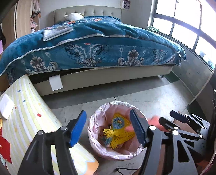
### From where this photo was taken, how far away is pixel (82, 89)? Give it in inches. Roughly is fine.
30 inches.

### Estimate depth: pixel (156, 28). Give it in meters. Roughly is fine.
1.45 meters.

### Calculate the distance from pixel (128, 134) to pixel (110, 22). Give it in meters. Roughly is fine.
1.91 meters.

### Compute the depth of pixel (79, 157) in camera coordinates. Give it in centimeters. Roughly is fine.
13 centimeters.

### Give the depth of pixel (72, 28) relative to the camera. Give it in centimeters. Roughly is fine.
30 centimeters.

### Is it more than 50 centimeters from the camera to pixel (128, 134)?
Nope.

